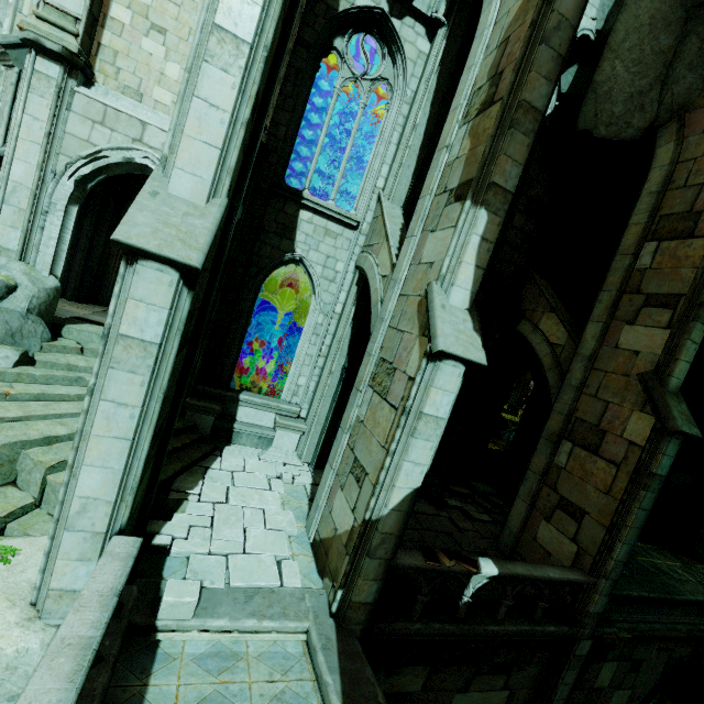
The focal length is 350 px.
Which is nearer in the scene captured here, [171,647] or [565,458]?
[171,647]

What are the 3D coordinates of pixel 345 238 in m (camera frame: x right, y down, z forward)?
(-0.18, -3.47, 10.72)

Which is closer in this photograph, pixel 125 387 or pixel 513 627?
pixel 125 387

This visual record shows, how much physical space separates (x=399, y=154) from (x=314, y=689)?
11.9 m

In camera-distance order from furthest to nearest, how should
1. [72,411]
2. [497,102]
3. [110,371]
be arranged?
[72,411], [497,102], [110,371]

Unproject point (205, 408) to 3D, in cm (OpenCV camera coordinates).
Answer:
(-409, 158, 981)

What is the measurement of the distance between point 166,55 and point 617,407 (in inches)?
543

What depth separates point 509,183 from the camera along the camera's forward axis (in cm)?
560

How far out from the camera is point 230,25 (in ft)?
13.6

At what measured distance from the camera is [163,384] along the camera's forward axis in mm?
4488

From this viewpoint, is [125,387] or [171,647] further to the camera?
[171,647]

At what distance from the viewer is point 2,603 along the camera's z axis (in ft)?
14.6

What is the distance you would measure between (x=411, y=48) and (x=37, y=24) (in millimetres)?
8880

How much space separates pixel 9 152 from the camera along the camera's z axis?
7660 millimetres

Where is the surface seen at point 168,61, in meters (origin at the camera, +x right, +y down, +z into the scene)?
(-4.50, -7.14, 8.64)

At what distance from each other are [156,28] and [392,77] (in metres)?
6.20

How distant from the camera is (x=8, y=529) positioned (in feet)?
19.3

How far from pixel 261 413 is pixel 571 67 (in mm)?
14388

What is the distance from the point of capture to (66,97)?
310 inches

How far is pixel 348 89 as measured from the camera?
48.7ft

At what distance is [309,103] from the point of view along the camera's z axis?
10.3 m

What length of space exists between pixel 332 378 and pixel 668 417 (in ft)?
26.2

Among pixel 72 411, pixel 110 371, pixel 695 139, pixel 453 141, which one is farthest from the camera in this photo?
pixel 695 139
